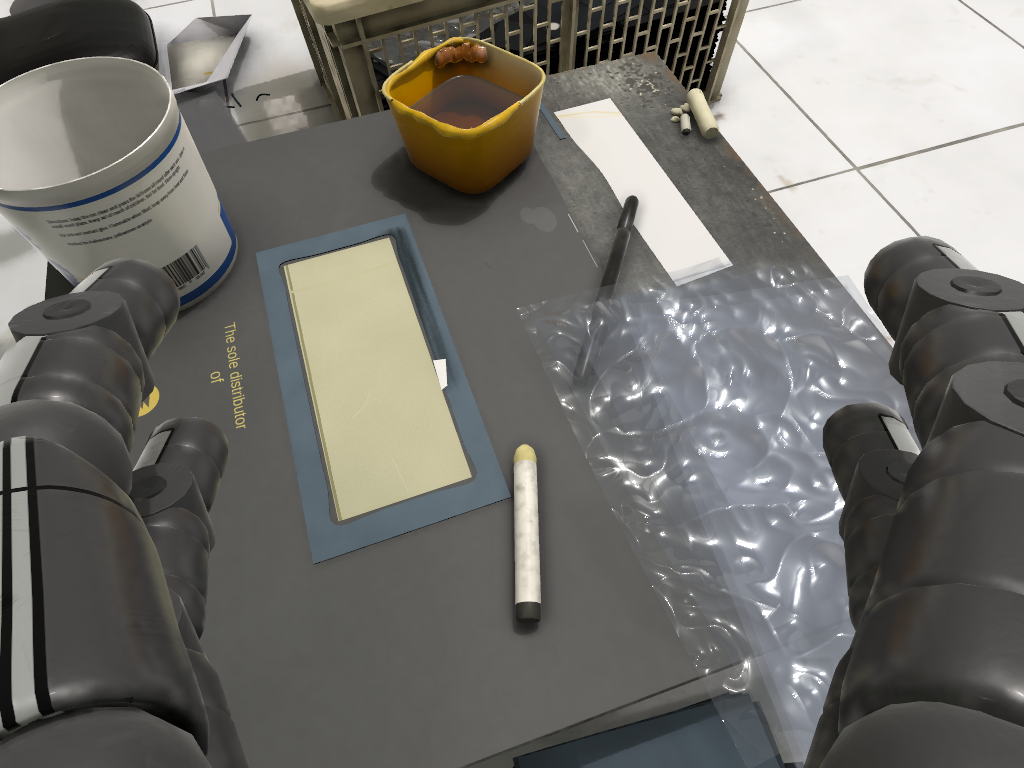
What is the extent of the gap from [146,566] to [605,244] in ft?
1.282

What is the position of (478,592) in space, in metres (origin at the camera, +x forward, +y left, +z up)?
(0.305, 0.016, -0.098)

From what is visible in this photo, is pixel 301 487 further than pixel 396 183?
No

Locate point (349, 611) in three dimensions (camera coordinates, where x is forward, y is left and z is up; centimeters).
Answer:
(30.3, 7.5, -10.6)

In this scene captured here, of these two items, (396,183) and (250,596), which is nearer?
(250,596)

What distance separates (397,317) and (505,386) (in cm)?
8.3

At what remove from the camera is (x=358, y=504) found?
0.331 meters

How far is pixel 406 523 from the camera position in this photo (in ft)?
1.062

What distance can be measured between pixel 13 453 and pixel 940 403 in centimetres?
10.7

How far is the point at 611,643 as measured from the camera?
0.956 feet

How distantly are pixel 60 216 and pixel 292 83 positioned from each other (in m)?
0.526

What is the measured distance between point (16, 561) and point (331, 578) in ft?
0.891

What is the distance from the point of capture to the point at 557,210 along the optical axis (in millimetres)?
440

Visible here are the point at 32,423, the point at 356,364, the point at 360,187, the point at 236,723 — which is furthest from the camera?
the point at 360,187

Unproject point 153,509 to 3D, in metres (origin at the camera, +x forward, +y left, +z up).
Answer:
(0.117, 0.065, -0.023)

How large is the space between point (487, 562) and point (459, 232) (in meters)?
0.222

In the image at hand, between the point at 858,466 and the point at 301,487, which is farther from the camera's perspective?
the point at 301,487

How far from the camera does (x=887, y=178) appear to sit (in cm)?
65.1

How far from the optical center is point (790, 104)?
2.359 feet

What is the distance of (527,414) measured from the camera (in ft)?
1.168

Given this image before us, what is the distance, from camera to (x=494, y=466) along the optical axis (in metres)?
0.339

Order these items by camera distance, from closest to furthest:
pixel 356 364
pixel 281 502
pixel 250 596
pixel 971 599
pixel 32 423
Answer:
pixel 971 599, pixel 32 423, pixel 250 596, pixel 281 502, pixel 356 364

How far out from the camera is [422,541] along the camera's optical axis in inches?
12.58
